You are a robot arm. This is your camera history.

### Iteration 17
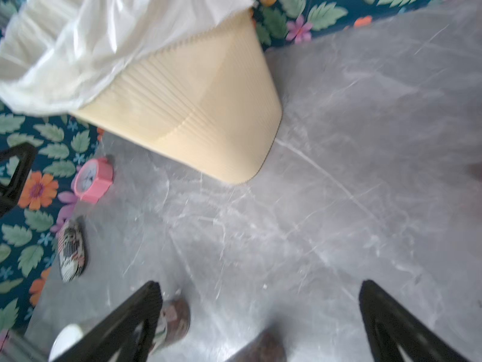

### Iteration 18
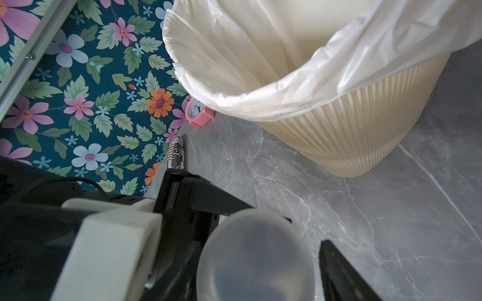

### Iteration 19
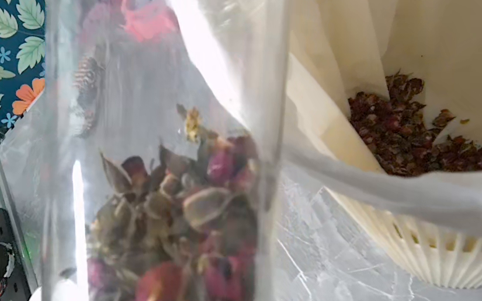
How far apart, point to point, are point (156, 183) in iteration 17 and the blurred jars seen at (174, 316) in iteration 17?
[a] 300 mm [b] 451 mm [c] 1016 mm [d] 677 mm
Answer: a
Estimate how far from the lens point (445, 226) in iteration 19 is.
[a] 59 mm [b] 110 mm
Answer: b
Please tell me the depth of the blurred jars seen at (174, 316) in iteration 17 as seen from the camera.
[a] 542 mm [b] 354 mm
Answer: b
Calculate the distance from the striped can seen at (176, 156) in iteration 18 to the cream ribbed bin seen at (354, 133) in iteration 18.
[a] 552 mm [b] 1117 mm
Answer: a
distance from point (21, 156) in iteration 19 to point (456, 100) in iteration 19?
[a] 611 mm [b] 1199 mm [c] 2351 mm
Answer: a
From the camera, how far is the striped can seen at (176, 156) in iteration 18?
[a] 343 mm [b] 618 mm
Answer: b
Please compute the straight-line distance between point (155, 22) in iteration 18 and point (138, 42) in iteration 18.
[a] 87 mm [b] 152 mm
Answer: a
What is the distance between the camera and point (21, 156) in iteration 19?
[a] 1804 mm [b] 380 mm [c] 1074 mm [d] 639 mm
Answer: d
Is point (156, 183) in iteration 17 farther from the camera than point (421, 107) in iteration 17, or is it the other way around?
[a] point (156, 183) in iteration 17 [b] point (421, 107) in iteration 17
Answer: a
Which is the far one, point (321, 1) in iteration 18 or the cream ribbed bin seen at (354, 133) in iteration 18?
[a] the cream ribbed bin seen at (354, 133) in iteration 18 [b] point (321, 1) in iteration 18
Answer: b
